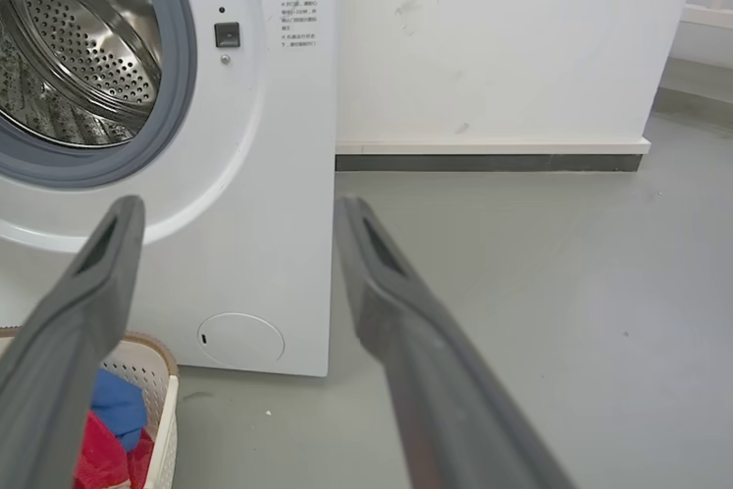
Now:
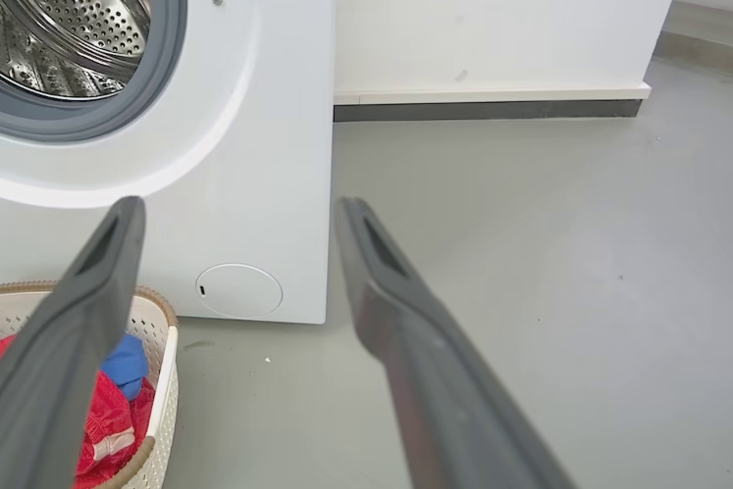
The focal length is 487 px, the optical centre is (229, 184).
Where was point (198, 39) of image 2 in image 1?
[207, 94]
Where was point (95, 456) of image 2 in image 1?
out of view
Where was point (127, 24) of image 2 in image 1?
[138, 74]
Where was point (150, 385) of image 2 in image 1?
[149, 436]
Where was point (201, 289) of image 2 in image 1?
[203, 337]
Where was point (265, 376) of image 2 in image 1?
[266, 429]
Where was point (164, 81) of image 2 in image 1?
[173, 132]
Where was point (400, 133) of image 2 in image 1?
[403, 183]
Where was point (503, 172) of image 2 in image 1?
[506, 224]
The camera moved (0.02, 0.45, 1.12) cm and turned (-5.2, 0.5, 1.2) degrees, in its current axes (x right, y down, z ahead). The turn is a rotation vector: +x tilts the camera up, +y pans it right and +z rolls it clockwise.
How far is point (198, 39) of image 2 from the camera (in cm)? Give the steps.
Same point in image 1: (207, 94)
Lens distortion: small
With the camera's turn undone = (207, 94) rotated by (5.2, -0.5, -1.2) degrees = (200, 48)
Shift in y = 48 - 39 = 9 px, too small to triangulate
Depth by eye ~ 45.0 cm
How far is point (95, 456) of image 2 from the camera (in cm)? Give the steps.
Same point in image 1: out of view, so can't triangulate
Depth by eye ~ 48.2 cm
